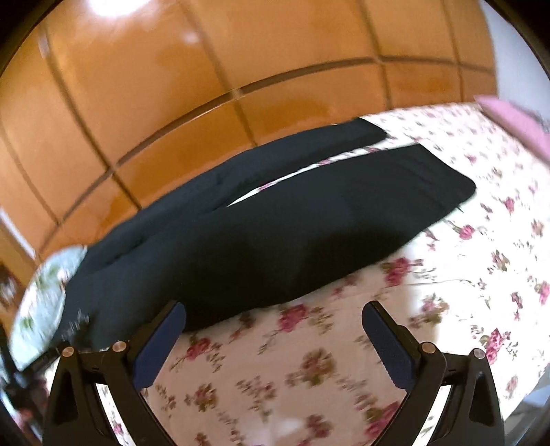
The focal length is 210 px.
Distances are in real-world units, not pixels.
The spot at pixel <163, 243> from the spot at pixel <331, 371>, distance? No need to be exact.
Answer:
295 millimeters
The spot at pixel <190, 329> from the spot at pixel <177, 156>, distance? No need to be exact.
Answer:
423 millimeters
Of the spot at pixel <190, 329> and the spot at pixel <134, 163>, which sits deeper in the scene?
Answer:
The spot at pixel <134, 163>
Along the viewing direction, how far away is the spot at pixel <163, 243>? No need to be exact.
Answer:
304 millimeters
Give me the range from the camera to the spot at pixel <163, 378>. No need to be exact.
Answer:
152 millimeters
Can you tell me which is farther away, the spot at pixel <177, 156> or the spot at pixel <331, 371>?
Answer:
The spot at pixel <177, 156>
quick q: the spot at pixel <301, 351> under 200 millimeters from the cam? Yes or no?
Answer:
Yes
